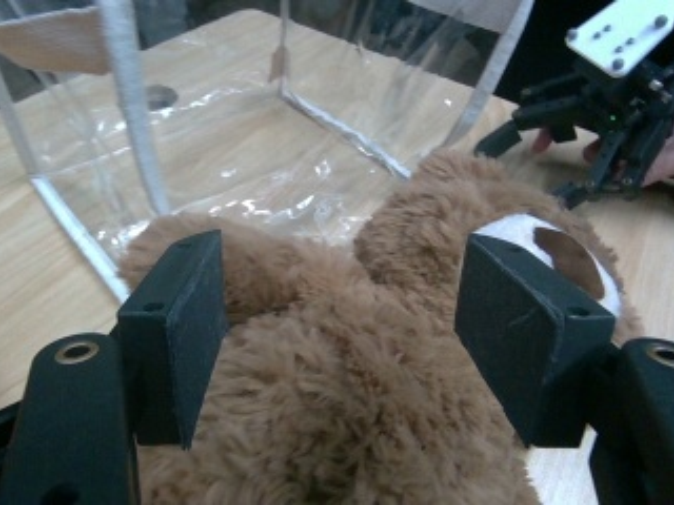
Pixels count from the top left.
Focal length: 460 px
[request] Tell me the distance between the camera and pixel (348,371). No need to be exact.
[reply] That's 14 cm.
[request] I want the depth gap: how far behind pixel (584,356) is pixel (89,148)? No need to be exact.
[reply] by 29 cm
[request] distance from camera to pixel (569,466)? No need to be exact.
[reply] I'd estimate 24 cm.
[request] How far off is pixel (578,423) from whoever took this picture? No need to be exact.
[reply] It's roughly 8 cm from the lens.
